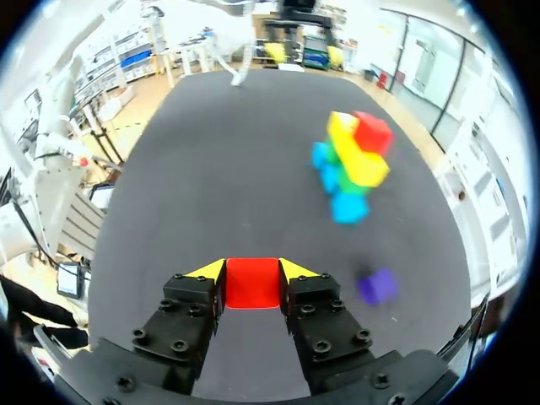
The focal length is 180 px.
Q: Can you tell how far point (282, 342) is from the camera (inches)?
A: 5.1
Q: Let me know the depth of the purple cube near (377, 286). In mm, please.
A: 133
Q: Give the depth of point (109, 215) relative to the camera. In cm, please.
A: 20.0
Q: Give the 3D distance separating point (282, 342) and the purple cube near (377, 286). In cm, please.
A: 11.0
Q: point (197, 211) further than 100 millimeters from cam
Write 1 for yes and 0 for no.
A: 1
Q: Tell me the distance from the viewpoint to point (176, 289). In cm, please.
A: 6.4
